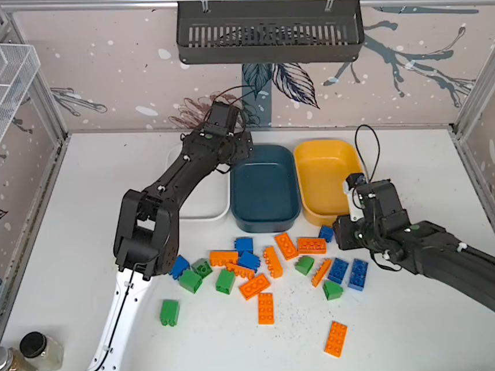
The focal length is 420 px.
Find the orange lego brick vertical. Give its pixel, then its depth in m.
(271, 257), 0.956 m
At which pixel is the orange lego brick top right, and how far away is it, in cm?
(305, 245), 97.7 cm
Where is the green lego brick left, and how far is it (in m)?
(189, 280), 0.917 m
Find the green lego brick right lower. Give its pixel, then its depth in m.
(332, 290), 0.897 m
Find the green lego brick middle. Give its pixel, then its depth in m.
(224, 283), 0.917 m
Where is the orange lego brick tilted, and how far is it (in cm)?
(249, 289), 91.9 cm
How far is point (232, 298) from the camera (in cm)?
90.4
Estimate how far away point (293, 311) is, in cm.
89.1
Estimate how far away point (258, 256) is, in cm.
96.4
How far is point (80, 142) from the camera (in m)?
1.228
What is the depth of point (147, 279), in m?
0.671
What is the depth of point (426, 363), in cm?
83.2
